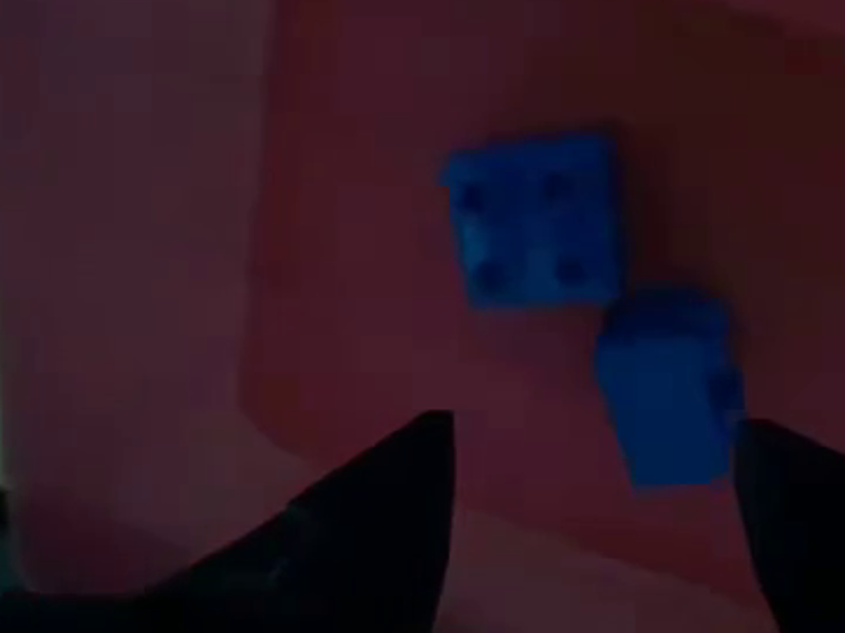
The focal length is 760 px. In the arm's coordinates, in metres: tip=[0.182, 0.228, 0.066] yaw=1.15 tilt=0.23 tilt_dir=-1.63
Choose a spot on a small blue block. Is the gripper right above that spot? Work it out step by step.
Small blue block: at (536, 205)
Going straight down, the gripper lands at: (646, 263)
Gap right in the image ≈ -0.020 m
Gap up in the image ≈ 0.018 m
Image right, in the arm's axes = (cos(yaw), sin(yaw)) = (cos(1.15), sin(1.15)) = (0.408, 0.913)
Image up, in the arm's axes = (-sin(yaw), cos(yaw)) = (-0.913, 0.408)
Move = gap right · image right + gap up · image up = -0.020 · (0.408, 0.913) + 0.018 · (-0.913, 0.408) = (-0.025, -0.011) m
Target = tip + move = (0.182, 0.228) + (-0.025, -0.011) = (0.157, 0.217) m
Distance to move = √((-0.025)² + (-0.011)²) = 0.027 m
Lined up (within 0.02 m)? 0.027 ≥ 0.02, so no
